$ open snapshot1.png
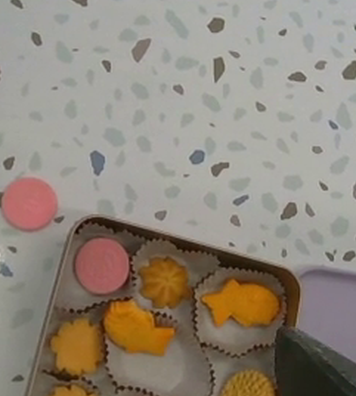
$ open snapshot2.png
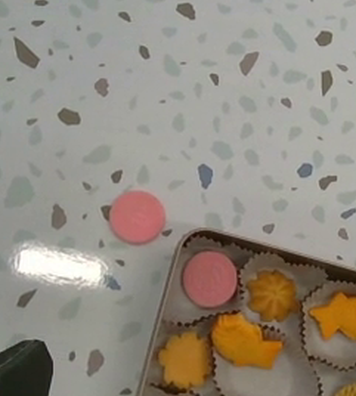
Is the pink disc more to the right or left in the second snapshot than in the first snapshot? Right.
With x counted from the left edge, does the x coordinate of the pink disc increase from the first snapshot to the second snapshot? Yes.
